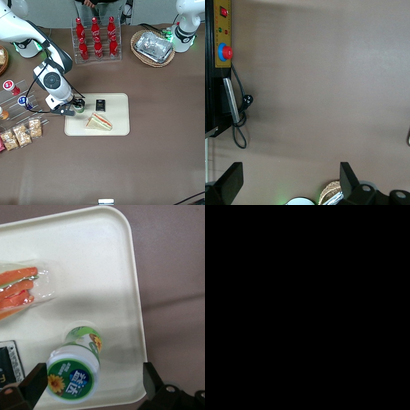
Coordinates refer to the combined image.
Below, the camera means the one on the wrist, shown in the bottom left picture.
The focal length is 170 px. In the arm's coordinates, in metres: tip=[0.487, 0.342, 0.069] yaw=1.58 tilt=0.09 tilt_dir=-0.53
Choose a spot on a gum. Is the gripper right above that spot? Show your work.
Gum: pixel (73, 378)
Where the gripper would land: (96, 364)
Gap right in the image ≈ -0.021 m
Gap up in the image ≈ -0.009 m
Image right, in the arm's axes = (cos(yaw), sin(yaw)) = (cos(1.58), sin(1.58)) = (-0.009, 1.000)
Image up, in the arm's axes = (-sin(yaw), cos(yaw)) = (-1.000, -0.009)
Move = gap right × image right + gap up × image up = -0.021 × (-0.009, 1.000) + (-0.009) × (-1.000, -0.009) = (0.009, -0.021) m
New position = tip + move = (0.487, 0.342) + (0.009, -0.021) = (0.496, 0.321) m
Length of the move = √(0.009² + (-0.021)²) = 0.023 m
Lined up (within 0.02 m)? 0.023 ≥ 0.02, so no
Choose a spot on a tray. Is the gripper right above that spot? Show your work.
Tray: pixel (97, 269)
Where the gripper would land: (96, 364)
Gap right in the image ≈ -0.004 m
Gap up in the image ≈ 0.089 m
Image right, in the arm's axes = (cos(yaw), sin(yaw)) = (cos(1.58), sin(1.58)) = (-0.009, 1.000)
Image up, in the arm's axes = (-sin(yaw), cos(yaw)) = (-1.000, -0.009)
Move = gap right × image right + gap up × image up = -0.004 × (-0.009, 1.000) + 0.089 × (-1.000, -0.009) = (-0.089, -0.005) m
New position = tip + move = (0.487, 0.342) + (-0.089, -0.005) = (0.398, 0.337) m
Length of the move = √((-0.089)² + (-0.005)²) = 0.089 m
Lined up (within 0.02 m)? 0.089 ≥ 0.02, so no
